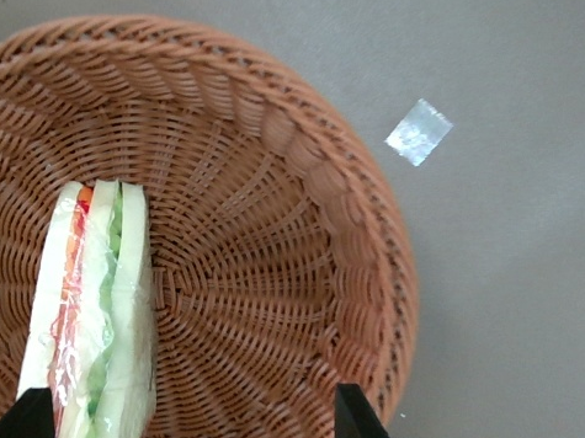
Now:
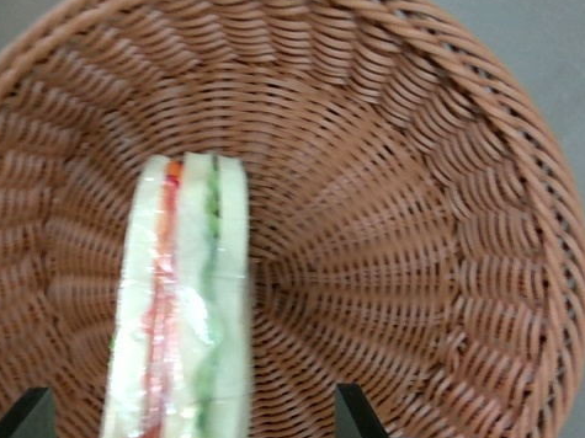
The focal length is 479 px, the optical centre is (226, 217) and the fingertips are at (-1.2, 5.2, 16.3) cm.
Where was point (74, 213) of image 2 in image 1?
[6, 228]
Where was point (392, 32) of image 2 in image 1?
[253, 89]
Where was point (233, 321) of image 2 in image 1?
[125, 326]
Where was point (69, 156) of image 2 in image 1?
[0, 178]
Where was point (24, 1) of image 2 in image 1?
out of view
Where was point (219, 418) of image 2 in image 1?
[107, 405]
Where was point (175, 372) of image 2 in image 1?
[74, 369]
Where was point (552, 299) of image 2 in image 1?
[384, 304]
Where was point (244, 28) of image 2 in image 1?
[140, 77]
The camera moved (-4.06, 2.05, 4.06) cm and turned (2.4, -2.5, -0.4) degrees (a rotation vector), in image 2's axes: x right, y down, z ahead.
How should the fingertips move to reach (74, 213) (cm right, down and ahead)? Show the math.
Same point in image 1: (6, 228)
Lens distortion: small
Corrected for the turn = (6, 228) rotated by (-2.4, 2.5, 0.4) degrees = (30, 246)
Disparity in x = 30 - 74 = -44 px
Pixels from centre = 30 - 226 = -196 px
Depth = (focal length · move right - pixels from centre · move ahead) / disparity = (479 · (-4.06) - (-196) · 4.06) / (-44) = (-1944.74 - (-795.76)) / (-44) = -1148.98 / (-44) = 26.1 cm
Right of the camera = (x - centre x) · depth / focal length = (74 - 226) · 26.1 / 479 = -8.3 cm
Down from the camera = (y - centre y) · depth / focal length = (213 - 217) · 26.1 / 479 = -0.2 cm
Offset = (right, down, depth) - fingertips = (-8.3, -0.2, 26.1) - (-1.2, 5.2, 16.3) = (-7.1, -5.4, 9.8) cm
Between the fingers? no
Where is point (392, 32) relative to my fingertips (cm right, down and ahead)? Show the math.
Same point in image 1: (253, 89)
Lens distortion: small
Corrected for the turn = (253, 89) rotated by (-2.4, 2.5, 0.4) degrees = (274, 110)
Disparity in x = 274 - 392 = -118 px
Pixels from centre = 274 - 226 = 48 px
Depth = (focal length · move right - pixels from centre · move ahead) / disparity = (479 · (-4.06) - 48 · 4.06) / (-118) = (-1944.74 - 194.88) / (-118) = -2139.62 / (-118) = 18.1 cm
Right of the camera = (x - centre x) · depth / focal length = (392 - 226) · 18.1 / 479 = 6.3 cm
Down from the camera = (y - centre y) · depth / focal length = (32 - 217) · 18.1 / 479 = -7.0 cm
Offset = (right, down, depth) - fingertips = (6.3, -7.0, 18.1) - (-1.2, 5.2, 16.3) = (7.5, -12.2, 1.8) cm
Between the fingers? no
